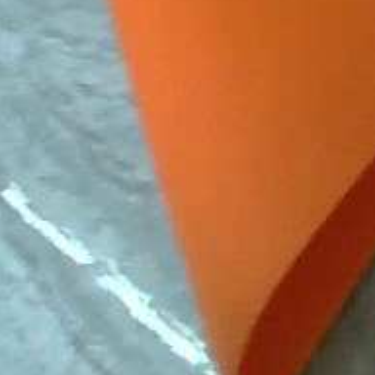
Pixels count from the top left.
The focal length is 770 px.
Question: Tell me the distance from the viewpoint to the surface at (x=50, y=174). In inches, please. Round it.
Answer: ~4 inches

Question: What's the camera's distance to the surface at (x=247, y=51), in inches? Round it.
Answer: ~3 inches

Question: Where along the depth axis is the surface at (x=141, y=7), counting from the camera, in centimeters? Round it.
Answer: ~7 centimeters

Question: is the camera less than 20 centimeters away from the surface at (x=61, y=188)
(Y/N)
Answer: Y

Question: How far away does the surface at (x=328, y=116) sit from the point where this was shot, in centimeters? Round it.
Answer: ~7 centimeters

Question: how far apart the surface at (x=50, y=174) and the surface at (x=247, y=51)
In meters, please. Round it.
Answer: ~0.05 meters

